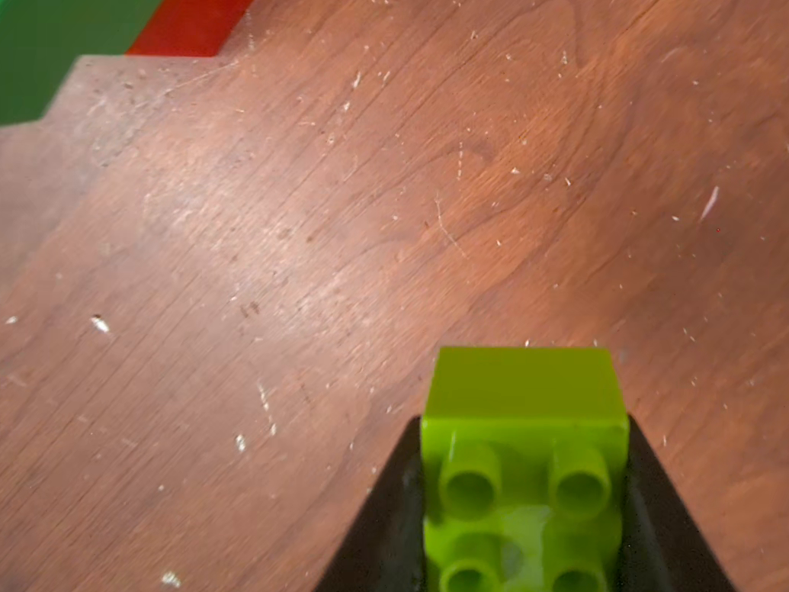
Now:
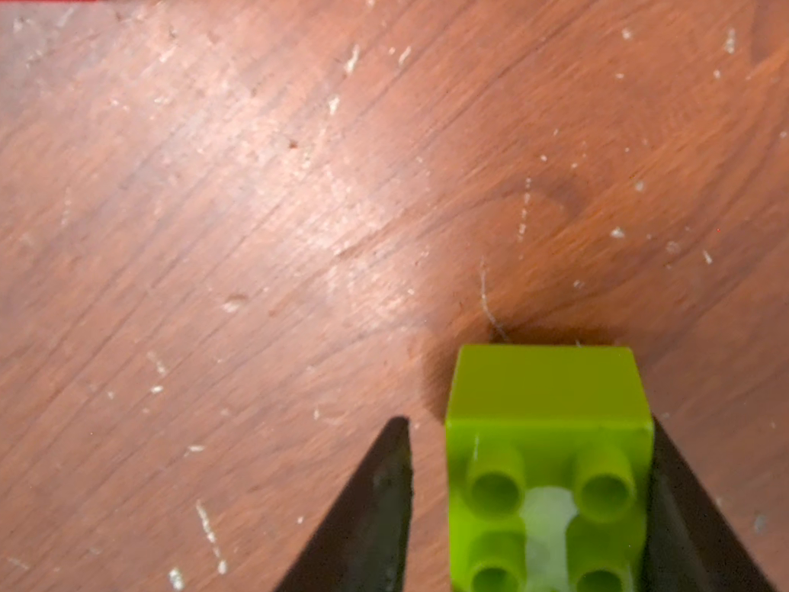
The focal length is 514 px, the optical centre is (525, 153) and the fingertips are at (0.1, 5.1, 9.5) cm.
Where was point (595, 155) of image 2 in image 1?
[497, 125]
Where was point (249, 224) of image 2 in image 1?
[296, 182]
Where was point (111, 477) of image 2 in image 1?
[199, 367]
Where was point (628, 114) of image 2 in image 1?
[513, 101]
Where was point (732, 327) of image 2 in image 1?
[587, 224]
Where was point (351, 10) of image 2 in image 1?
[356, 52]
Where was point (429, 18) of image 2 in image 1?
[399, 55]
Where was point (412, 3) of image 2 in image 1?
[389, 47]
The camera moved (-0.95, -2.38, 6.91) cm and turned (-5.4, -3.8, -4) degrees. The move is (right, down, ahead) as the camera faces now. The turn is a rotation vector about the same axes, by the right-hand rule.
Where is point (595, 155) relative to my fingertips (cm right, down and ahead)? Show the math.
Same point in image 1: (497, 125)
Lens distortion: small
Without the rotation = (497, 125) rotated by (5.4, 3.8, 4) degrees = (535, 75)
Parallax in y = 75 − 155 = -80 px
Pixels from centre = 75 − 153 = -78 px
Depth = (focal length × move down − pixels from centre × move ahead) / parallax = (514 × (-2.38) − (-78) × 6.91) / (-80) = (-1223.32 − (-538.98)) / (-80) = -684.34 / (-80) = 8.6 cm
Right of the camera = (x − centre x) × depth / focal length = (595 − 525) × 8.6 / 514 = 1.2 cm
Down from the camera = (y − centre y) × depth / focal length = (155 − 153) × 8.6 / 514 = 0.0 cm
Offset = (right, down, depth) − fingertips = (1.2, 0.0, 8.6) − (0.1, 5.1, 9.5) = (1.1, -5.1, -0.9) cm
Between the fingers? no
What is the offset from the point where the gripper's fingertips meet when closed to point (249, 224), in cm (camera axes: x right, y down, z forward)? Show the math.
Same point in image 1: (296, 182)
Lens distortion: small
Without the rotation = (296, 182) rotated by (5.4, 3.8, 4) degrees = (336, 119)
Parallax in y = 119 − 224 = -105 px
Pixels from centre = 119 − 153 = -34 px
Depth = (focal length × move down − pixels from centre × move ahead) / parallax = (514 × (-2.38) − (-34) × 6.91) / (-105) = (-1223.32 − (-234.94)) / (-105) = -988.38 / (-105) = 9.4 cm
Right of the camera = (x − centre x) × depth / focal length = (249 − 525) × 9.4 / 514 = -5.0 cm
Down from the camera = (y − centre y) × depth / focal length = (224 − 153) × 9.4 / 514 = 1.3 cm
Offset = (right, down, depth) − fingertips = (-5.0, 1.3, 9.4) − (0.1, 5.1, 9.5) = (-5.1, -3.8, -0.1) cm
Between the fingers? no
